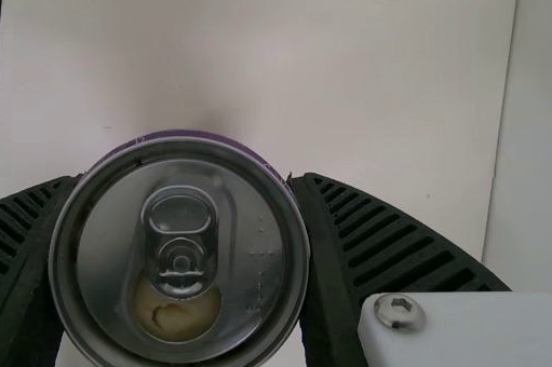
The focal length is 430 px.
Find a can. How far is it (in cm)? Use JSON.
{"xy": [179, 254], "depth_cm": 8.4}
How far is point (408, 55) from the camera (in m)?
0.255
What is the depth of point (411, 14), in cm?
25.4
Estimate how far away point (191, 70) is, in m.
0.238
